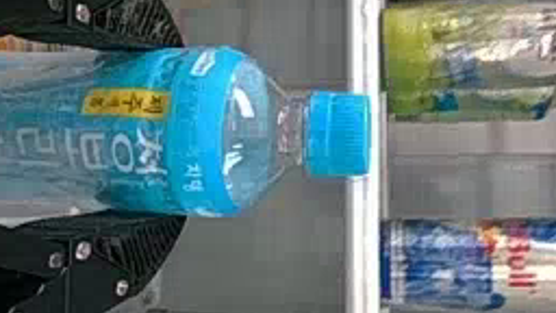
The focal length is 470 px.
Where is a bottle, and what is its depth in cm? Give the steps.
Position in the image: (163, 131)
Edge pixels: (155, 51), (155, 211)
Size in the image = 211 - 51 = 160 px
True size ≈ 5.7 cm
Distance = focal length * true size / size in the image = 470 * 5.7 / 160 = 16.7 cm
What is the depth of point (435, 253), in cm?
26.2
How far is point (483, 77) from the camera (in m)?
0.30
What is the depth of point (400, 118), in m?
0.43
